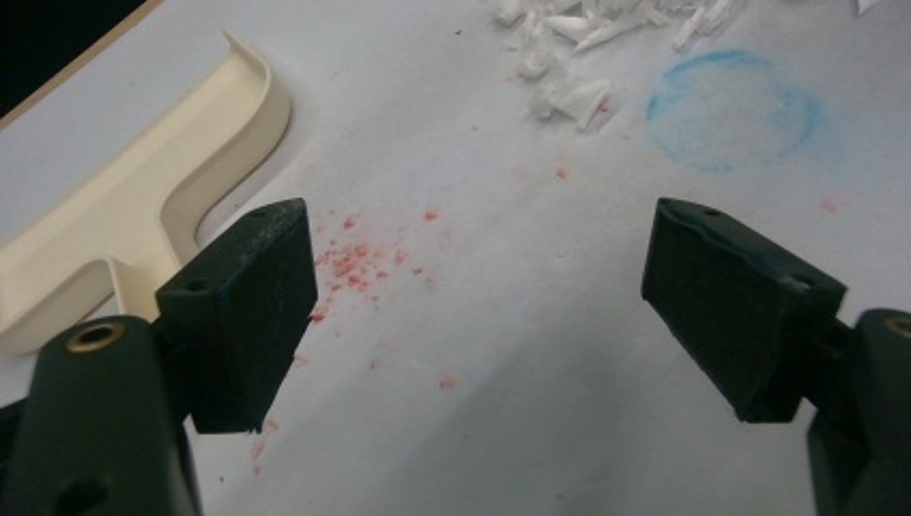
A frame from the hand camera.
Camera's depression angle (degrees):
55°
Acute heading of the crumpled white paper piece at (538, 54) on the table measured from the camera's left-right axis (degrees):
83°
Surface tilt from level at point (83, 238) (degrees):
0°
